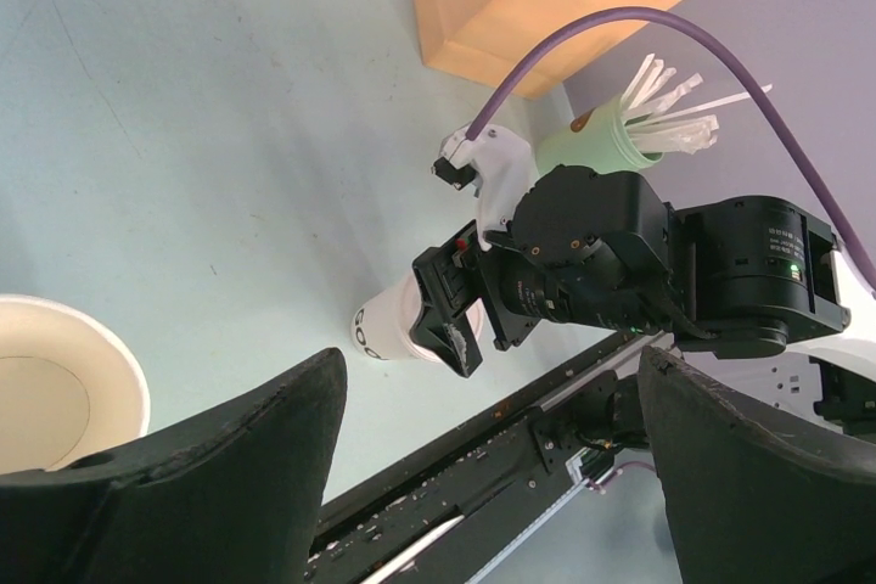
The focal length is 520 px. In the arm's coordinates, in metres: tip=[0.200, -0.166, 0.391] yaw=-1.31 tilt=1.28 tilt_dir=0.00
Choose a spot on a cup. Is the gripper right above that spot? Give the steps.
Cup: at (62, 382)
Where the gripper would land: (194, 422)
Gap right in the picture ≈ -0.092 m
Gap up in the picture ≈ 0.009 m
Picture right, in the arm's axes = (cos(yaw), sin(yaw)) = (cos(-1.31), sin(-1.31)) = (0.258, -0.966)
Picture up, in the arm's axes = (-sin(yaw), cos(yaw)) = (0.966, 0.258)
Move = gap right · picture right + gap up · picture up = -0.092 · (0.258, -0.966) + 0.009 · (0.966, 0.258) = (-0.015, 0.091) m
Target = tip + move = (0.200, -0.166) + (-0.015, 0.091) = (0.185, -0.075) m
Length of the move = √((-0.015)² + 0.091²) = 0.092 m
Lined up (within 0.02 m)? 0.092 ≥ 0.02, so no
